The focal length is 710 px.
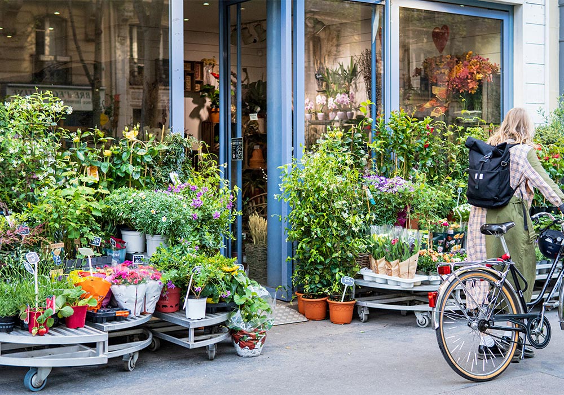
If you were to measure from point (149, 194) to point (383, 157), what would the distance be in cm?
302

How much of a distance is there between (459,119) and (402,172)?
5.07 ft

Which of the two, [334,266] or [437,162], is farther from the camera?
[437,162]

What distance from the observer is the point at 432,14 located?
8.70m

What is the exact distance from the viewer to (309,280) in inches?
274

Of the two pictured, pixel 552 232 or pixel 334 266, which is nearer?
pixel 552 232

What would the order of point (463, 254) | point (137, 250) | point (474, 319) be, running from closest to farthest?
point (474, 319), point (137, 250), point (463, 254)

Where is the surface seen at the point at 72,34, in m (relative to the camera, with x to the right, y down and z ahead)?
(-1.86, -1.45, 6.33)

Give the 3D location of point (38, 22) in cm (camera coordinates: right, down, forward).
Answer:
(-212, -152, 619)

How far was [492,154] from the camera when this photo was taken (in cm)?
551

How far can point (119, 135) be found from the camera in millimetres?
6559

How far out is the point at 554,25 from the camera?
9.76 metres

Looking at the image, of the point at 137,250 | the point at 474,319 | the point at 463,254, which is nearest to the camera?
the point at 474,319

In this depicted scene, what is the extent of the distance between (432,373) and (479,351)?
1.59 ft

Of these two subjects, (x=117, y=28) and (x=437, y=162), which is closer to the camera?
(x=117, y=28)

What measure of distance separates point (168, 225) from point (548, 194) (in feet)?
9.81

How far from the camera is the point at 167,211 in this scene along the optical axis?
19.1 feet

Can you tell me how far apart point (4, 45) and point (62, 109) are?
74cm

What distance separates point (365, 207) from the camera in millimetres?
7211

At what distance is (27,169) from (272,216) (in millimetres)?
2667

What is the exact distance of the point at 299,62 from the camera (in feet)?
24.6

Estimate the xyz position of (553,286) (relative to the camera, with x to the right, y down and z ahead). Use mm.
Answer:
(2110, 696, 5539)

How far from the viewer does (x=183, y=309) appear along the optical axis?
5629 mm
